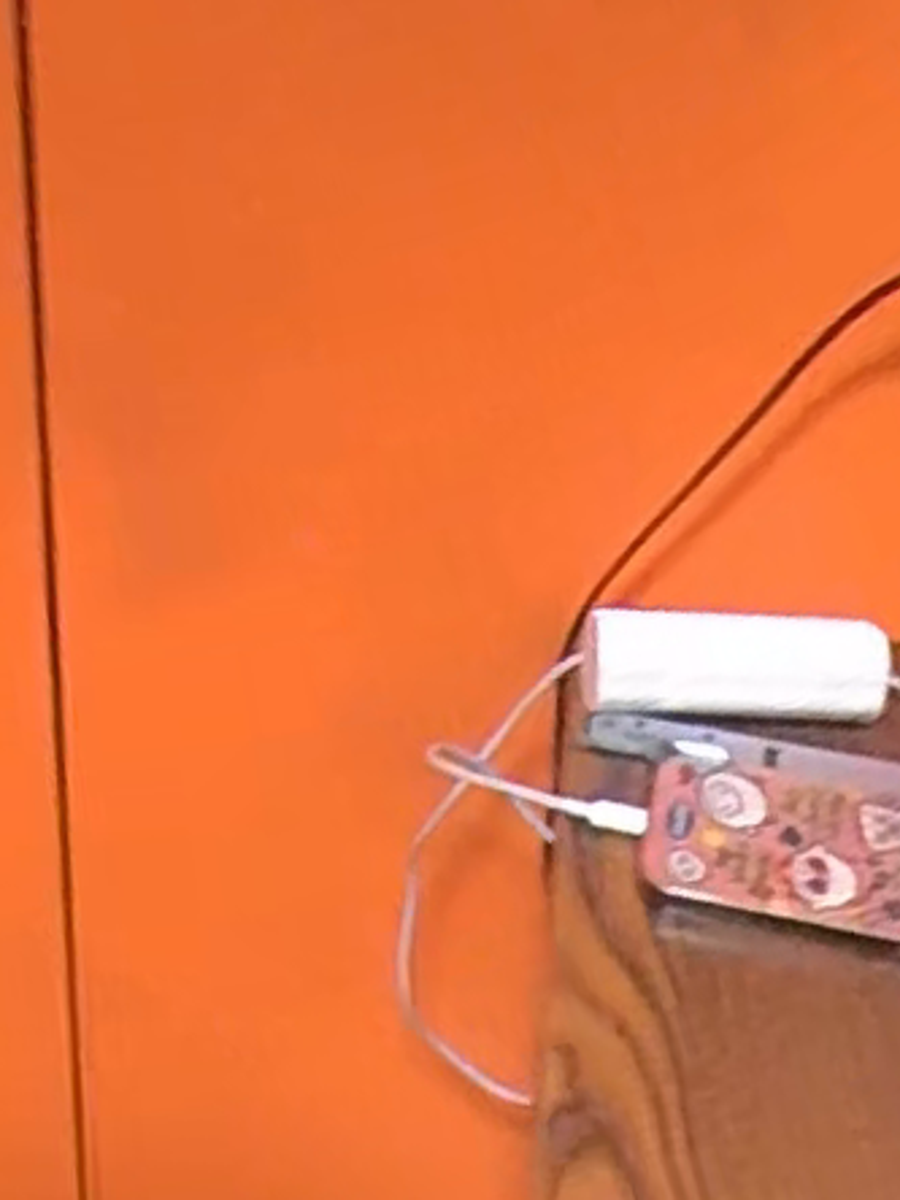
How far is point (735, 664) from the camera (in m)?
0.552
